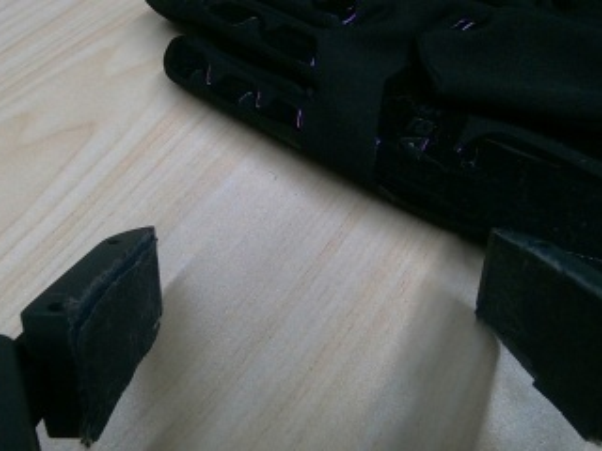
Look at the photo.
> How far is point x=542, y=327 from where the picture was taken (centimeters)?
The camera is 7.7 centimeters from point x=542, y=327.
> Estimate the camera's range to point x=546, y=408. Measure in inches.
Estimated at 3.9 inches.
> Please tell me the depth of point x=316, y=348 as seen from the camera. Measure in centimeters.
I'd say 10.2 centimeters.
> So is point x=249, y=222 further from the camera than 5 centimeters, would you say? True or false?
True.
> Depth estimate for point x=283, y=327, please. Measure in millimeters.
Its depth is about 104 millimeters.
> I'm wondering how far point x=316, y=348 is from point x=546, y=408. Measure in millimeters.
It's about 56 millimeters.
